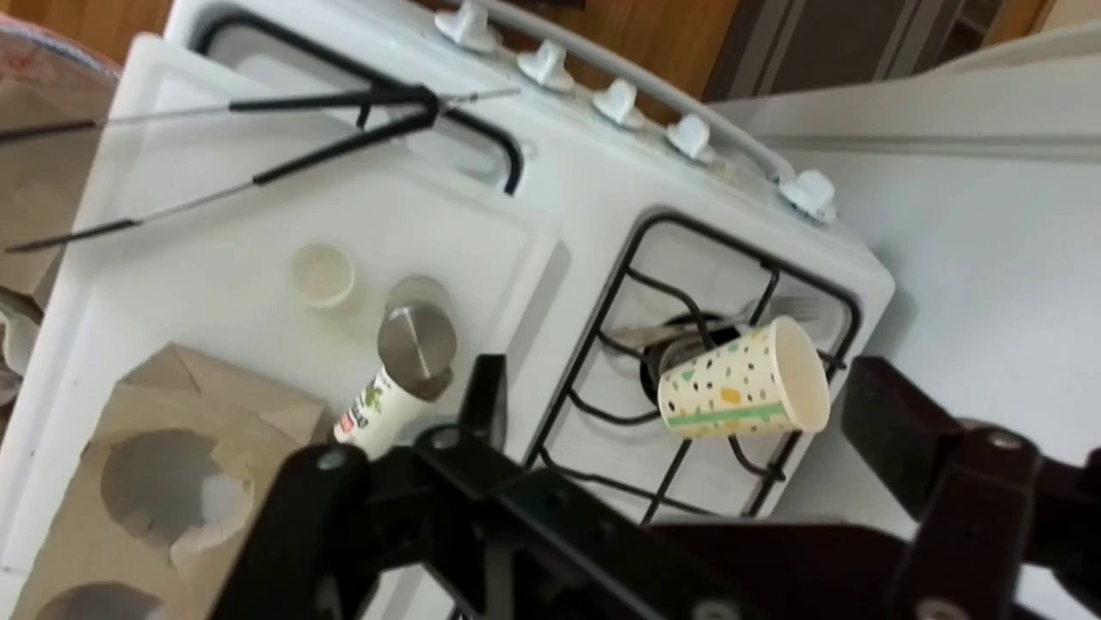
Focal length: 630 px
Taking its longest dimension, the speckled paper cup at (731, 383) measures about 5.0 in.
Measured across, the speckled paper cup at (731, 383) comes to 2.9 in.
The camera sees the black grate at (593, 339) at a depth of 20.7 in.
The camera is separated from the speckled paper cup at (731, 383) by 18.2 in.
